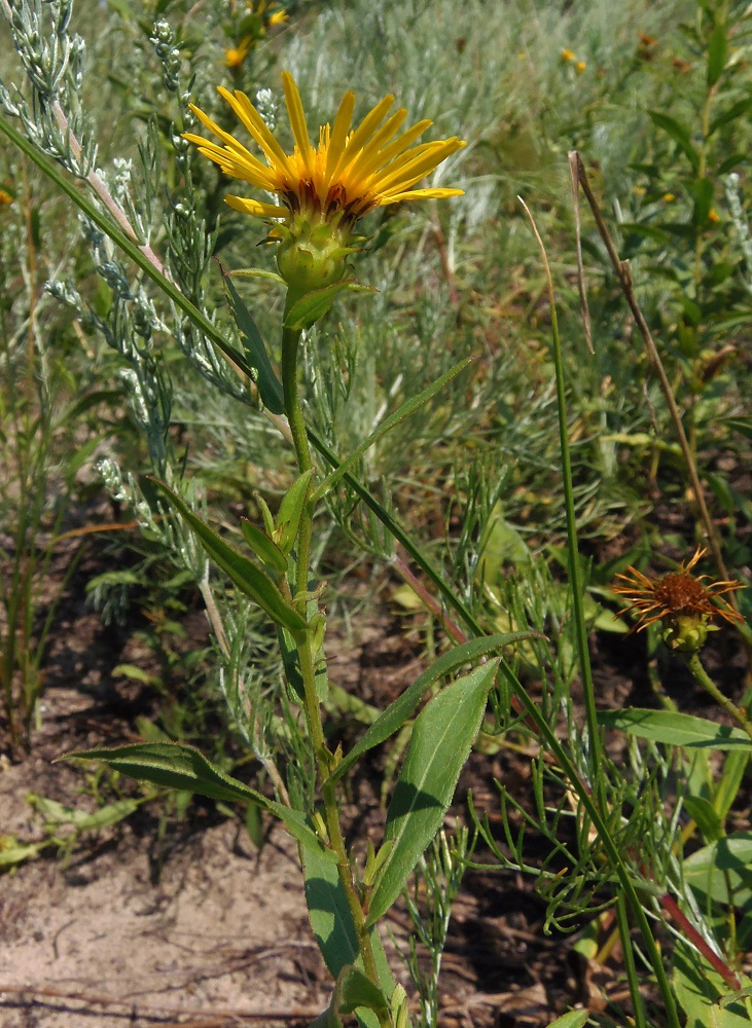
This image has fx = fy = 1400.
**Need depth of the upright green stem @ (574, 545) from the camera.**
Its depth is about 21.8 cm.

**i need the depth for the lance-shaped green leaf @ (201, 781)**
I'd estimate 19.6 cm.

